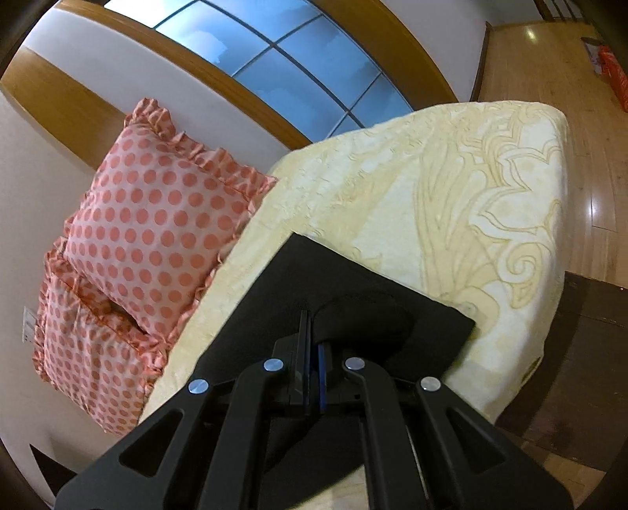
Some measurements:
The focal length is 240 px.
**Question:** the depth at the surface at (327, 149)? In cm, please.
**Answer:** 31.5 centimeters

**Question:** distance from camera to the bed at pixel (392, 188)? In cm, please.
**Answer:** 16.9 centimeters

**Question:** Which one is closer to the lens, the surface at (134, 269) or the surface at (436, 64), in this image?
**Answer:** the surface at (134, 269)

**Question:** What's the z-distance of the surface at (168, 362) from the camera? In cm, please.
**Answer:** 39.4 centimeters

